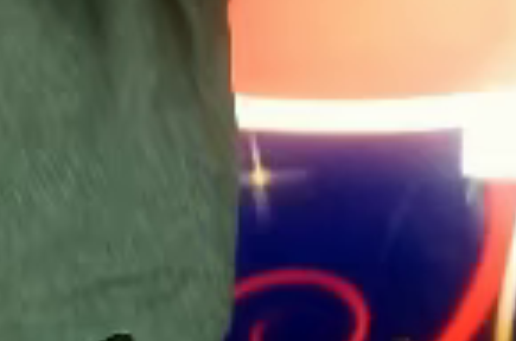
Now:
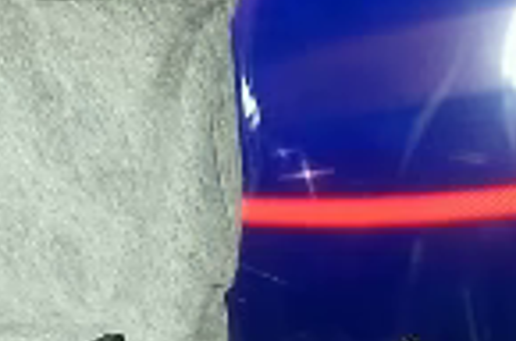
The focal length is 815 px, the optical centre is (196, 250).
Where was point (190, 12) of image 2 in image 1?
moved
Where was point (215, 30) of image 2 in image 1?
moved
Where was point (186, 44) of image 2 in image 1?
moved
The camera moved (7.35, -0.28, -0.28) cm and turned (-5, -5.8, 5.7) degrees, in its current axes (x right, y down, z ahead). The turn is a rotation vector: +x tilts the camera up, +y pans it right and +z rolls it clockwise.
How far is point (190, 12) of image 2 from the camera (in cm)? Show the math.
In image 1: it moved, so can't triangulate
Depth ≈ 25.7 cm
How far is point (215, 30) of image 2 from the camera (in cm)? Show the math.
In image 1: it moved, so can't triangulate
Depth ≈ 26.0 cm
